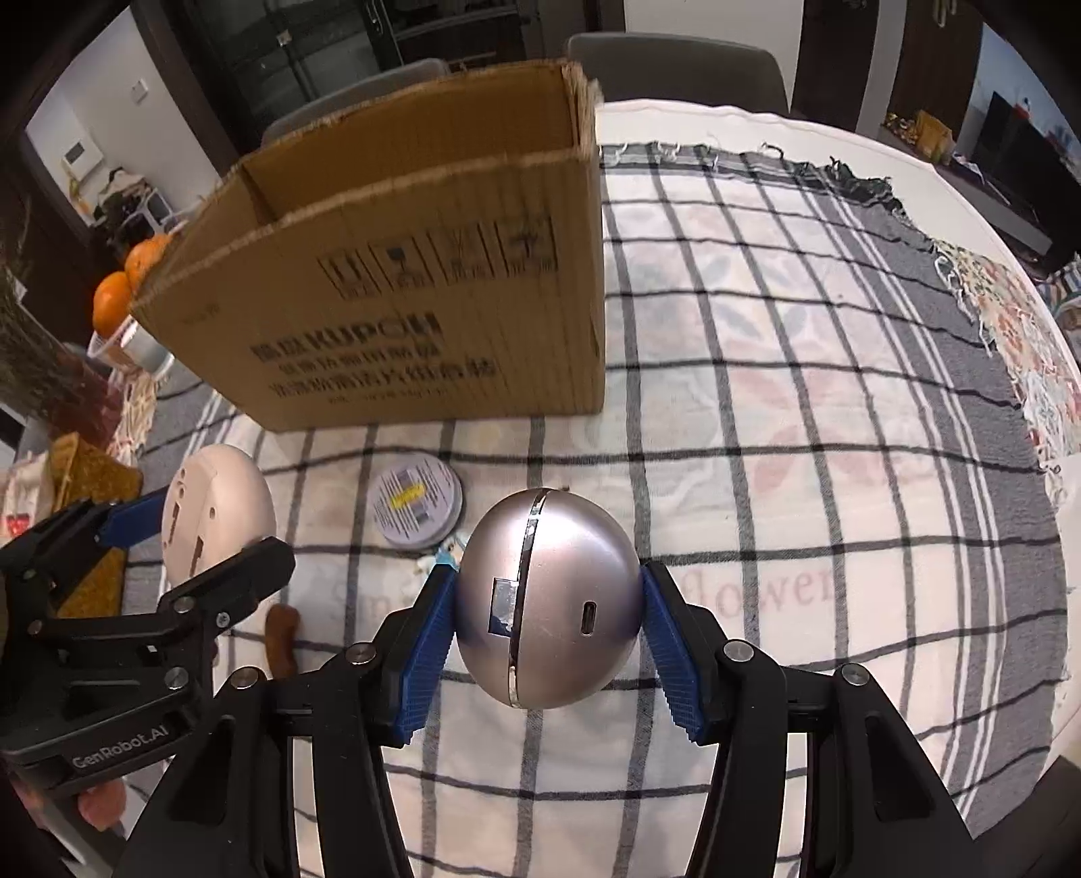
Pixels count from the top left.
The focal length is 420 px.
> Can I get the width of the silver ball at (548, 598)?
I'd put it at 5.0 cm.
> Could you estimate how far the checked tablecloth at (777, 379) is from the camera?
Around 22.0 cm.
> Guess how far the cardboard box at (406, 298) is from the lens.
Around 13.7 cm.
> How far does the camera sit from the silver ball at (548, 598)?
It's about 9.7 cm away.
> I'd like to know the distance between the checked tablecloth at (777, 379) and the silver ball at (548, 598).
I'd say 20.4 cm.
